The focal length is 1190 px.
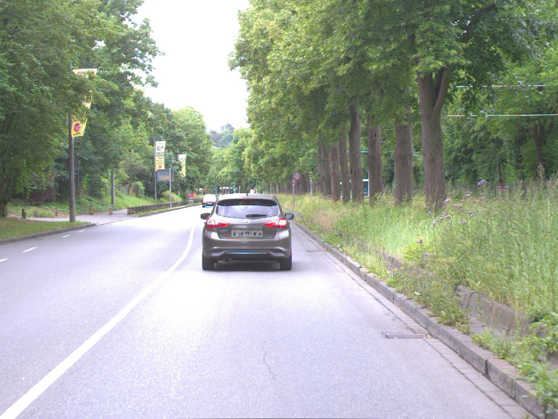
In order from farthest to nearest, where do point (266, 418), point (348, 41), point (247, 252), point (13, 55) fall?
point (13, 55) → point (348, 41) → point (247, 252) → point (266, 418)

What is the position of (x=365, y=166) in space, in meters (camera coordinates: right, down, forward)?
(3.90, -1.91, 53.88)

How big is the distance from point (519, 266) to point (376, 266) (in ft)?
32.5

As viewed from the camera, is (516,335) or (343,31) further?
(343,31)

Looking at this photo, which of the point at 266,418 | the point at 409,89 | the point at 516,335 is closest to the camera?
the point at 266,418

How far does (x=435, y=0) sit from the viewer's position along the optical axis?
27102mm

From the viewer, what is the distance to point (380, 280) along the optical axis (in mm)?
19823

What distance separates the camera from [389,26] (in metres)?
31.9

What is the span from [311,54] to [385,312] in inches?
773

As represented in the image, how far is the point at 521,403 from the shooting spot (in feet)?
28.9

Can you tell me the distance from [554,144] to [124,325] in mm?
66438

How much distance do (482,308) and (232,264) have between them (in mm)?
10190

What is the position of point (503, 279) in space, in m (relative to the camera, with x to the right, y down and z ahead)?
(2.28, 0.71, 12.20)

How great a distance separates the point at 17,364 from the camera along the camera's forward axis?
10.7m

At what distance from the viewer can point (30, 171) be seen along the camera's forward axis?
5969cm

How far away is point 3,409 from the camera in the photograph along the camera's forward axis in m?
8.40

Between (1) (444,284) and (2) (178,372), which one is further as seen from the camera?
(1) (444,284)

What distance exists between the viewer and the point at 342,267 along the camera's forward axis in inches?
1002

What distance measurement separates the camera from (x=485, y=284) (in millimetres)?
13062

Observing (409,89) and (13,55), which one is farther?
(13,55)

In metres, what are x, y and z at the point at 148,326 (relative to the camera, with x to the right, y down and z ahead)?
(-1.52, 1.35, 13.90)

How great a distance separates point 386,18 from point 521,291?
18.8 m

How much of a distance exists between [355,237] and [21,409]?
22596mm
